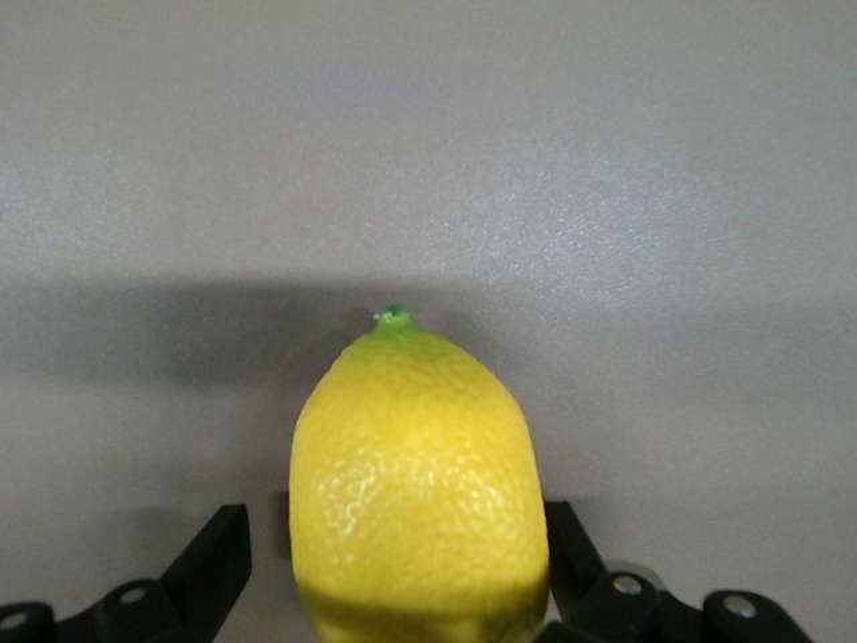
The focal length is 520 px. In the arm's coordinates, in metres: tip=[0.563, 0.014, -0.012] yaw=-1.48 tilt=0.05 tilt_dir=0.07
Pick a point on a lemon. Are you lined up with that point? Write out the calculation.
Lemon: pixel (418, 509)
Going straight down, the gripper lands at: (397, 512)
Offset right in the image ≈ 0.008 m
Offset up in the image ≈ 0.028 m
Image right, in the arm's axes = (cos(yaw), sin(yaw)) = (cos(-1.48), sin(-1.48)) = (0.091, -0.996)
Image up, in the arm's axes = (-sin(yaw), cos(yaw)) = (0.996, 0.091)
Move = offset right × image right + offset up × image up = 0.008 × (0.091, -0.996) + 0.028 × (0.996, 0.091) = (0.029, -0.005) m
New position = tip + move = (0.563, 0.014) + (0.029, -0.005) = (0.592, 0.009) m
Distance to move = √(0.029² + (-0.005)²) = 0.029 m
Lined up (within 0.02 m)? 0.029 ≥ 0.02, so no
